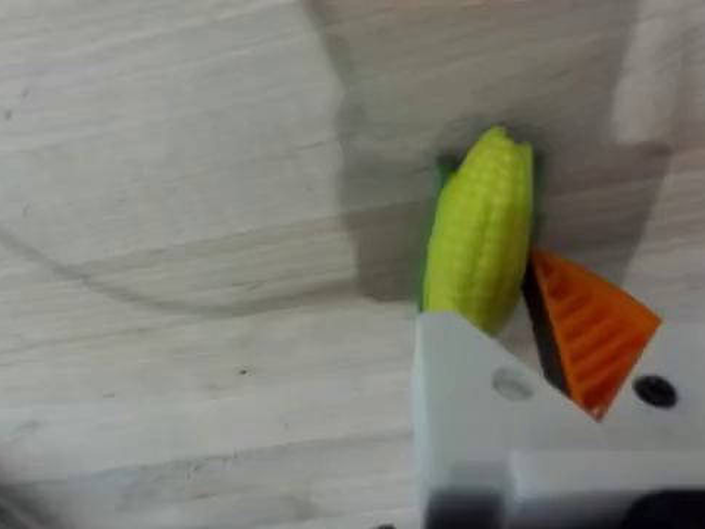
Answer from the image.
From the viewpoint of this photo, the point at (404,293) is 206mm away.
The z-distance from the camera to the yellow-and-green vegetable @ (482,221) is 174mm.
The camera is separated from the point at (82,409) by 247mm.
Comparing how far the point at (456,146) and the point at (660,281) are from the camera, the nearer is the point at (456,146).
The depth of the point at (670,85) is 159mm.
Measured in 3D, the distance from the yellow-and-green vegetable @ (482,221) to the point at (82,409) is 194mm.
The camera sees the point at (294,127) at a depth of 172mm.
